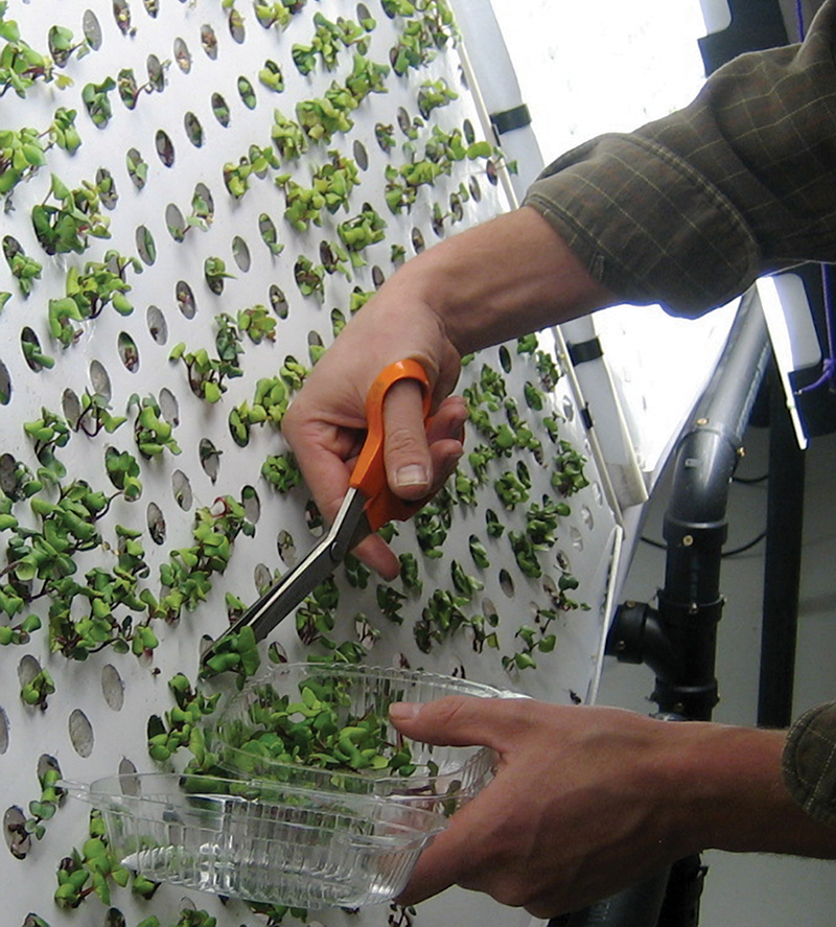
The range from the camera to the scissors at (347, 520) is 103.8 centimeters.
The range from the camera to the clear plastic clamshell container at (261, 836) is 87.0 centimeters.
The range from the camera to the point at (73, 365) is 92.4 centimeters.
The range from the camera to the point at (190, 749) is 94.4 centimeters.
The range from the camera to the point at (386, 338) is 113.6 centimeters.
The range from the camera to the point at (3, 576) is 86.7 centimeters.
